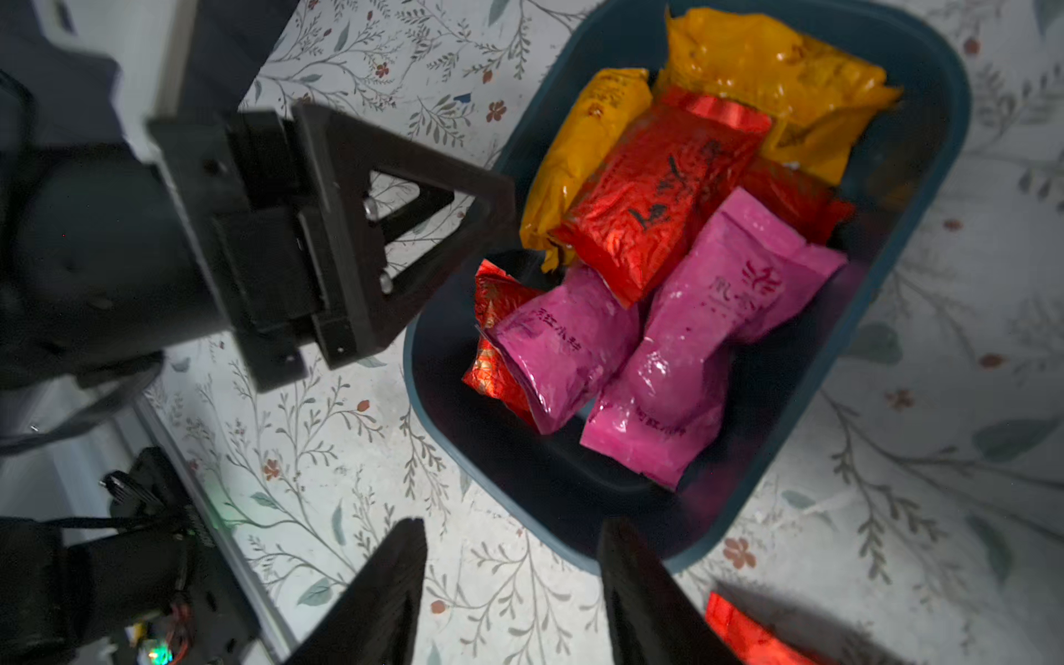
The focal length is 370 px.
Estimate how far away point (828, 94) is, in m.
0.156
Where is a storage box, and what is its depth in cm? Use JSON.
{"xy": [956, 110], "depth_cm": 13.3}
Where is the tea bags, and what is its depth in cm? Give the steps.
Position in the image: (650, 207)
Edge pixels: (595, 270), (724, 100)
Apparent size = √((724 − 595)² + (270 − 100)²) = 213 px
Actual size ≈ 9.6 cm
Depth = focal length × actual size ÷ apparent size = 370 × 9.6 ÷ 213 = 16.7 cm
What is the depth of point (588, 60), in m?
0.194
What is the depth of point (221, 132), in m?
0.077
